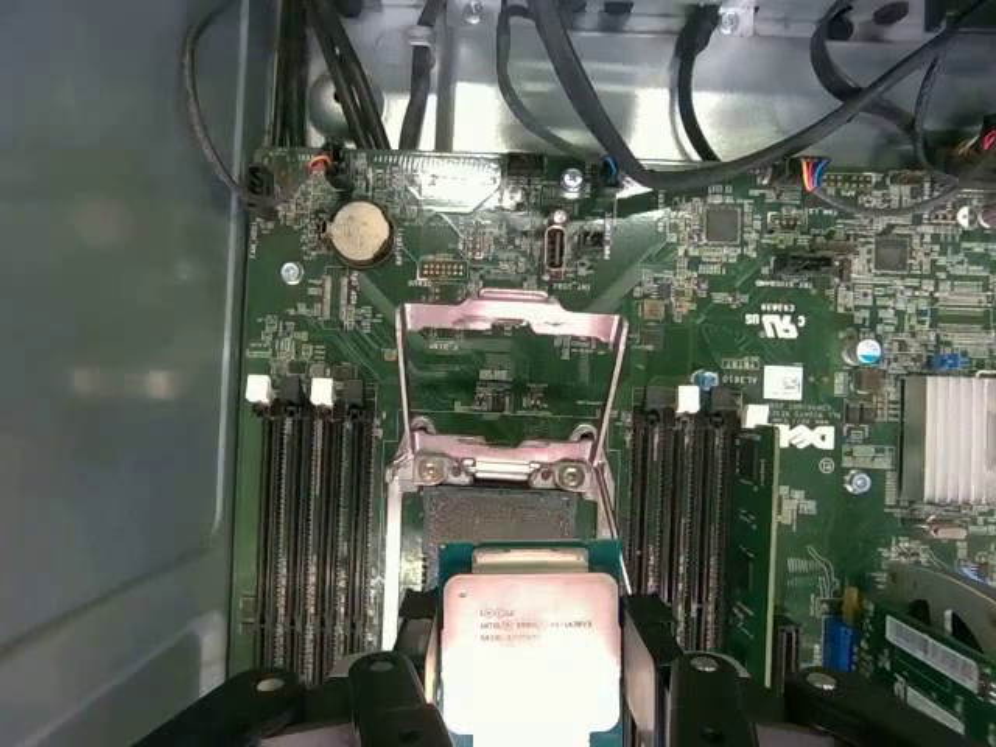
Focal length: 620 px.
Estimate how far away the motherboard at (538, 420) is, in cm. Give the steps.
Real span ~ 24.7 cm
Edge pixels: (240, 414), (984, 429)
Apparent span = sqrt((984 - 240)**2 + (429 - 414)**2) = 744 px
Distance from the camera = focal length * real span / apparent span = 620 * 24.7 / 744 = 20.6 cm
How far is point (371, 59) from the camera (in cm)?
23.2
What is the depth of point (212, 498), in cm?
20.1
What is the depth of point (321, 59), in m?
0.229
